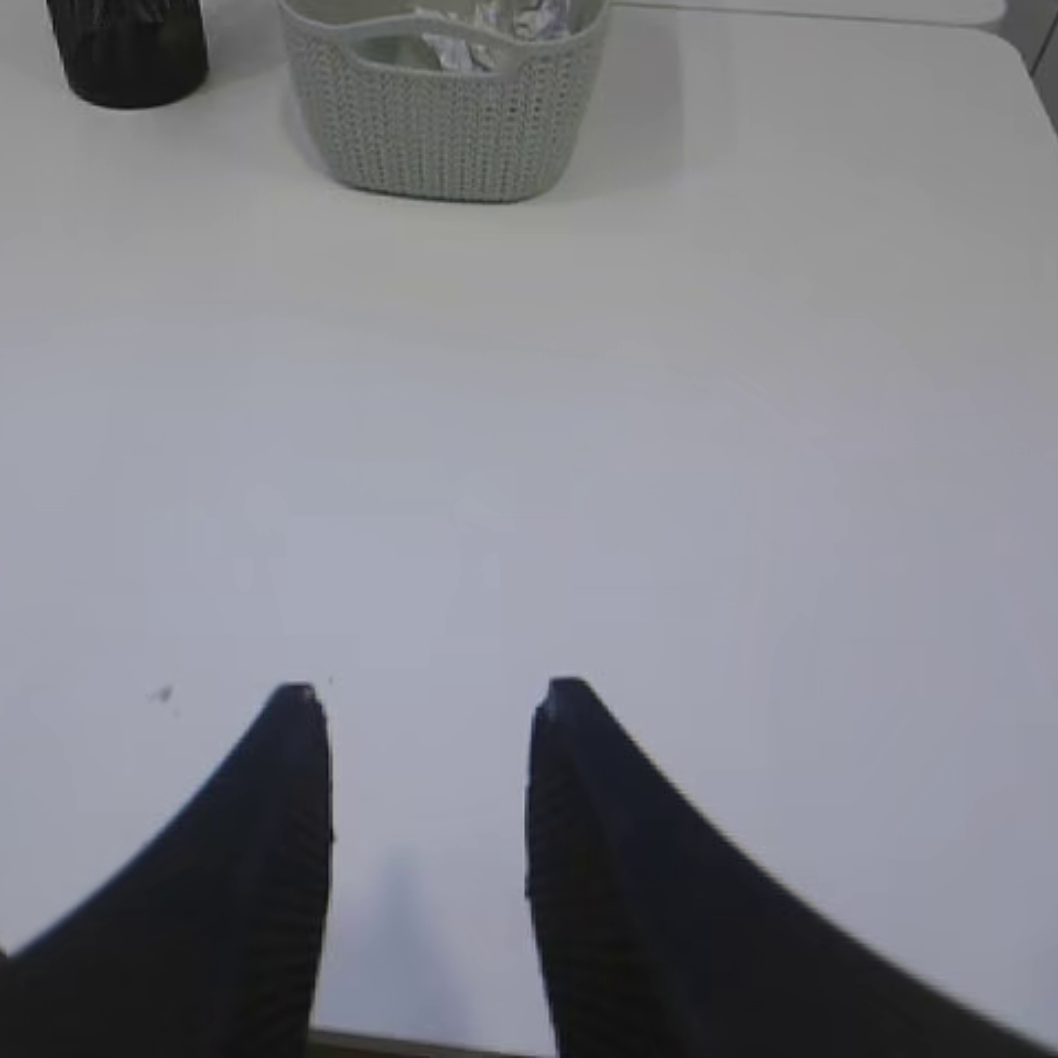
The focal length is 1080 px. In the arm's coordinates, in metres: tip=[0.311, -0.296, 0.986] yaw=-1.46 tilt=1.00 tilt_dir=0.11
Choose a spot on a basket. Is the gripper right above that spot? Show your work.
Basket: pixel (397, 131)
Where the gripper would land: (406, 1005)
Gap right in the picture ~ -0.003 m
Gap up in the picture ~ 0.370 m
Picture right, in the arm's axes = (cos(yaw), sin(yaw)) = (cos(-1.46), sin(-1.46)) = (0.111, -0.994)
Picture up, in the arm's axes = (-sin(yaw), cos(yaw)) = (0.994, 0.111)
Move = gap right * picture right + gap up * picture up = -0.003 * (0.111, -0.994) + 0.370 * (0.994, 0.111) = (0.367, 0.044) m
Goal = tip + move = (0.311, -0.296) + (0.367, 0.044) = (0.678, -0.252) m
Length of the move = sqrt(0.367**2 + 0.044**2) = 0.370 m
Lined up (within 0.02 m)? 0.370 >= 0.02, so no
